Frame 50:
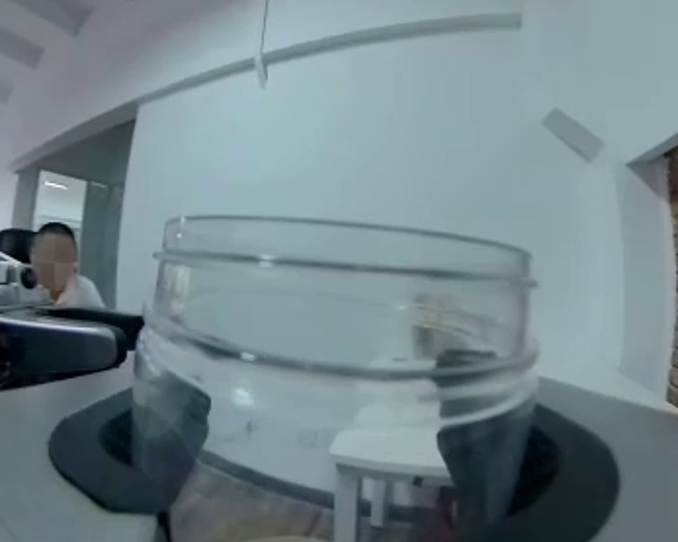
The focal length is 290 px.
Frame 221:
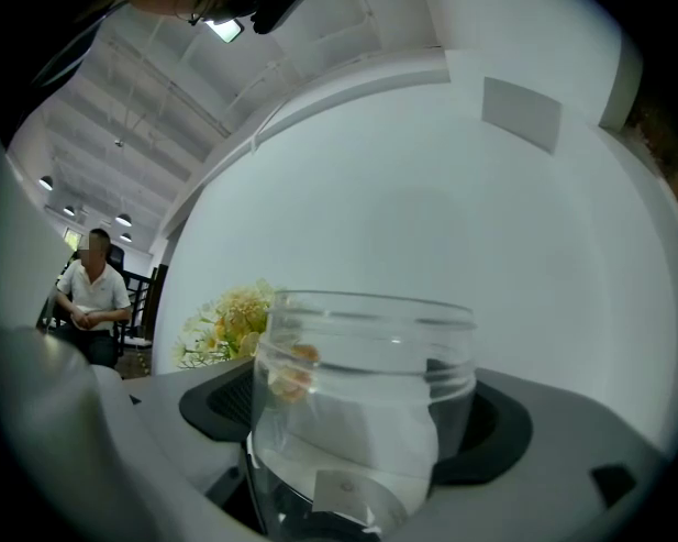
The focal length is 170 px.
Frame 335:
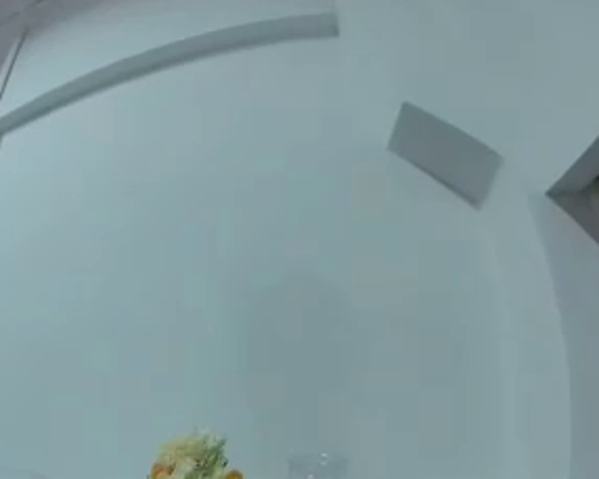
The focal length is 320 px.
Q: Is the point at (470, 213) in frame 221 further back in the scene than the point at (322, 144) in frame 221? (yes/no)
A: no
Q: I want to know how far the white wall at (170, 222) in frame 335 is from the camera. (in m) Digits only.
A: 0.71
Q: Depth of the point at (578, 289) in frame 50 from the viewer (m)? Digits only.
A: 0.92
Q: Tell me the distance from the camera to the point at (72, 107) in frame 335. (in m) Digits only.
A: 0.91
